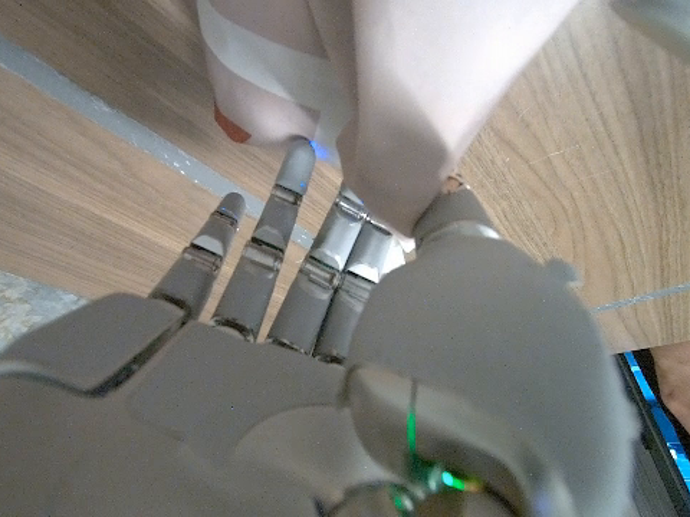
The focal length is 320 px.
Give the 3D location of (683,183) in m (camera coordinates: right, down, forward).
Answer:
(0.246, -0.050, 0.268)

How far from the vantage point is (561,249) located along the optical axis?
1.073 feet

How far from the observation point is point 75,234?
0.866 ft

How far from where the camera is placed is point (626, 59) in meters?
0.189

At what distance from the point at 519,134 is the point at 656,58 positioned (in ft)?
0.208

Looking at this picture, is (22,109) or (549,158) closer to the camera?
(22,109)

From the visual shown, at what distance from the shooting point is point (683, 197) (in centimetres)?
28.0

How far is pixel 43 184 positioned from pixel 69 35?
12.3cm

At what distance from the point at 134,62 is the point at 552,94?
232 mm

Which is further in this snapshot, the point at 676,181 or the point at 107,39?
the point at 676,181

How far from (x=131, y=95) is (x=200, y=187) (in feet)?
0.230

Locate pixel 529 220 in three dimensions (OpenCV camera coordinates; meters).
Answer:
(0.153, -0.029, 0.290)

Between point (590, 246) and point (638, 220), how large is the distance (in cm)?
3.8

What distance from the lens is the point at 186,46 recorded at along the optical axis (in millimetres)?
159

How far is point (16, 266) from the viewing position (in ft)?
0.962

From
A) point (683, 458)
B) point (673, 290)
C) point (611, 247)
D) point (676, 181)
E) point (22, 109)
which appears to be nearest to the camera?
point (22, 109)

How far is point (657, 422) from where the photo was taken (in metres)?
1.419

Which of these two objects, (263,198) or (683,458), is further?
(683,458)

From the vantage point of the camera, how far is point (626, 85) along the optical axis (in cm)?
20.0

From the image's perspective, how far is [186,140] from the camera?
200 millimetres

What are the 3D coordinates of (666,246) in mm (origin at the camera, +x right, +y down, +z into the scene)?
(295, -9, 336)

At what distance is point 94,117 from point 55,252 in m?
0.177

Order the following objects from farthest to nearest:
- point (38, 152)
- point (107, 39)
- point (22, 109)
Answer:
1. point (38, 152)
2. point (22, 109)
3. point (107, 39)
